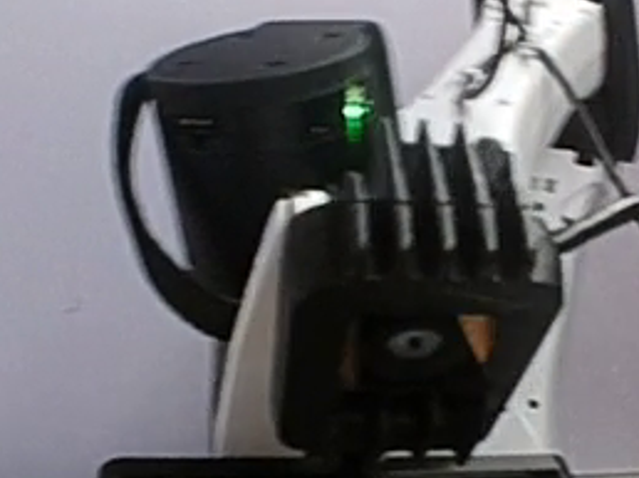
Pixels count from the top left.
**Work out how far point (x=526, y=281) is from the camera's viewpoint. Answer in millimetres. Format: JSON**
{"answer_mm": 100}

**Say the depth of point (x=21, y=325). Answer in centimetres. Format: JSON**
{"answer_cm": 70.0}

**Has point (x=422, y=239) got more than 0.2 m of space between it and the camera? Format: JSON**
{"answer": false}

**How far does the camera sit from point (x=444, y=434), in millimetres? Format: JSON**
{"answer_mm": 130}

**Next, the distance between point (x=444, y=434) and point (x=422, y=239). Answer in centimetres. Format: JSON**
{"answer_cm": 4.4}

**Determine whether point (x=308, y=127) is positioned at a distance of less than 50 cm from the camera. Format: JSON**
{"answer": true}

